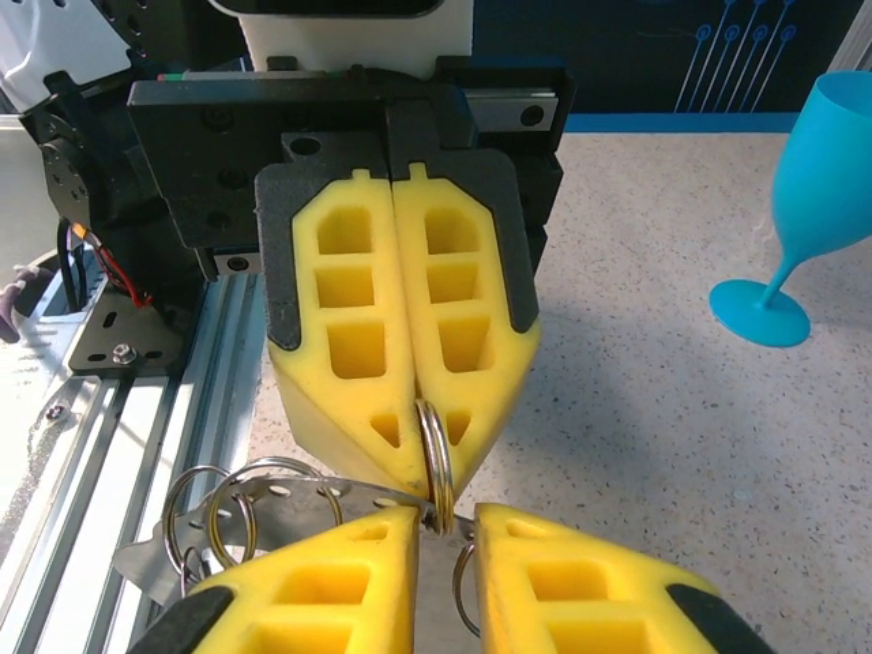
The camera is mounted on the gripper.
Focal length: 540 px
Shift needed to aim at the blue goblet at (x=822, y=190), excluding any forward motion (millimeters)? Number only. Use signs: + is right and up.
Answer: (223, 10)
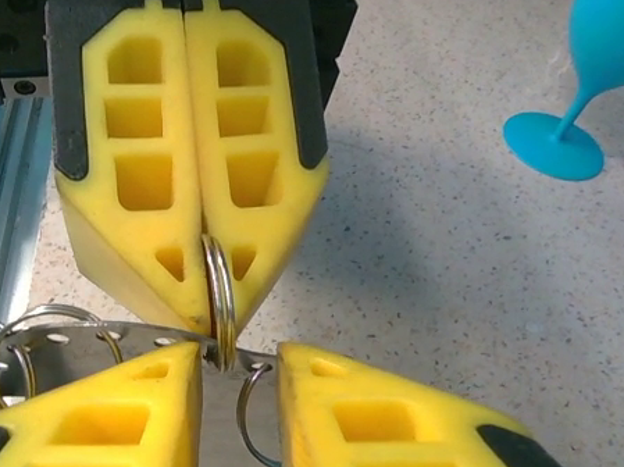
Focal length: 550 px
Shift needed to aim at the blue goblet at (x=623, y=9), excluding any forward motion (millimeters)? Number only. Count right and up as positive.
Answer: (222, 18)
